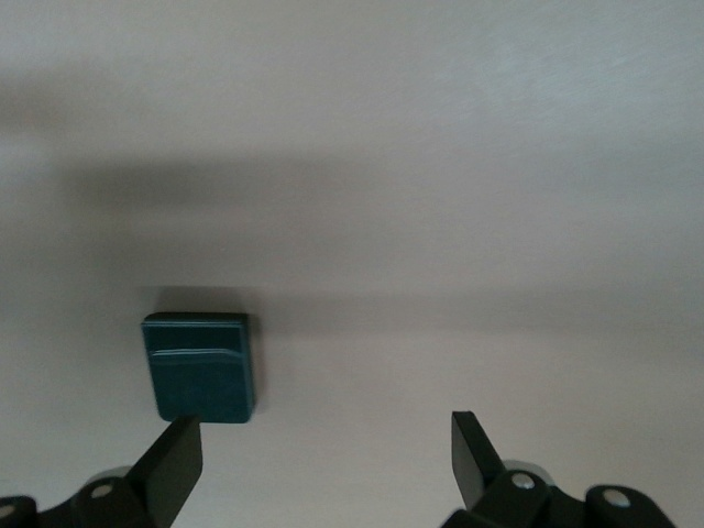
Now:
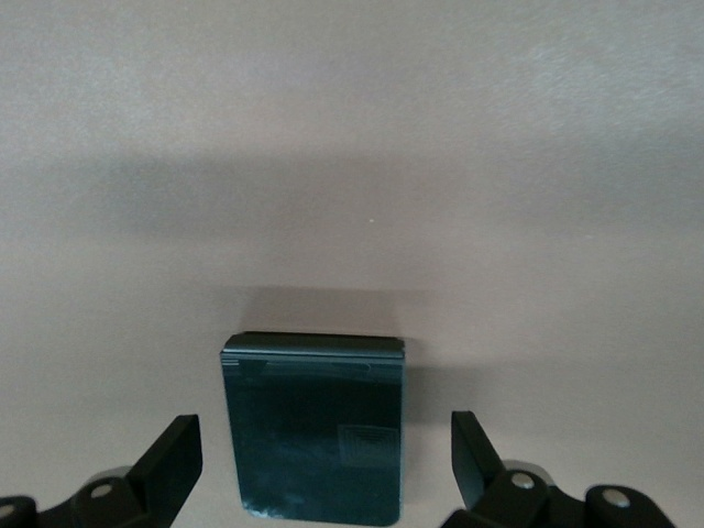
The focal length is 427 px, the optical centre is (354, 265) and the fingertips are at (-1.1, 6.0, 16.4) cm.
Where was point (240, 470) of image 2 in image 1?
[156, 393]
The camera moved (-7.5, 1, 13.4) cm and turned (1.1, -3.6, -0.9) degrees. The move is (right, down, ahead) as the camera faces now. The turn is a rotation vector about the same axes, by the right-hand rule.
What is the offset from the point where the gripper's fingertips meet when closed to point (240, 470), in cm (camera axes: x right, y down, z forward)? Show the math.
Same point in image 1: (156, 393)
Lens distortion: small
Without the rotation = (156, 393) rotated by (-1.1, 3.6, 0.9) degrees = (185, 396)
Parallax in y = 396 - 470 = -74 px
Pixels from centre = 396 - 265 = 131 px
Depth = (focal length * move down - pixels from centre * move ahead) / parallax = (427 * 1 - 131 * 13.4) / (-74) = (427 - 1755.4) / (-74) = -1328.4 / (-74) = 18.0 cm
Right of the camera = (x - centre x) * depth / focal length = (240 - 354) * 18.0 / 427 = -4.8 cm
Down from the camera = (y - centre y) * depth / focal length = (470 - 265) * 18.0 / 427 = 8.6 cm
Offset = (right, down, depth) - fingertips = (-4.8, 8.6, 18.0) - (-1.1, 6.0, 16.4) = (-3.7, 2.6, 1.6) cm
Would the fingertips close on that exact spot? no
